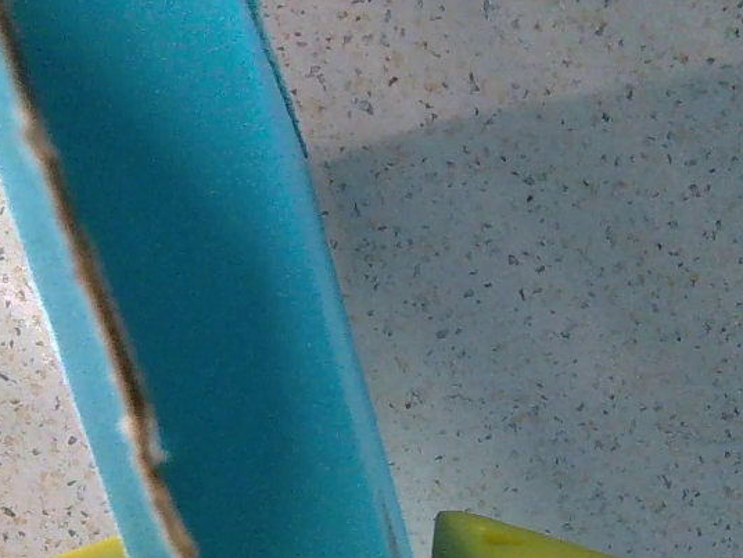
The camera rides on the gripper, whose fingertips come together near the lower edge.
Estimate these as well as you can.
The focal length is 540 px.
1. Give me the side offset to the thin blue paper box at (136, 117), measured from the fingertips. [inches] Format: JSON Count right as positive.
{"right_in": -0.7}
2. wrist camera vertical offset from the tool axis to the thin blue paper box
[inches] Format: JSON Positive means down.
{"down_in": -2.7}
